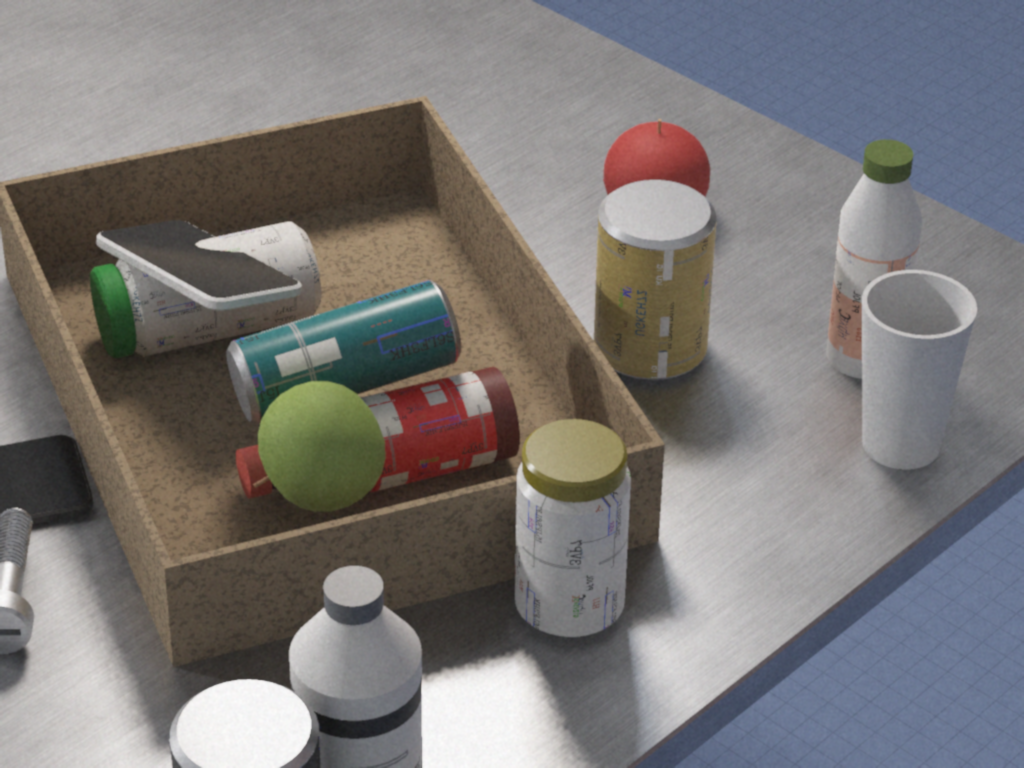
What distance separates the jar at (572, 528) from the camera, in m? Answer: Estimated at 1.52 m.
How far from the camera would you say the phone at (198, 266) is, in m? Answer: Roughly 1.73 m.
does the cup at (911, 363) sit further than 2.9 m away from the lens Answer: No
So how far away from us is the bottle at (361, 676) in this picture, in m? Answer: Maybe 1.39 m.
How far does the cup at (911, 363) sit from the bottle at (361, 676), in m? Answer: I get 0.43 m.
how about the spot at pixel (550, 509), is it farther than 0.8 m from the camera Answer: Yes
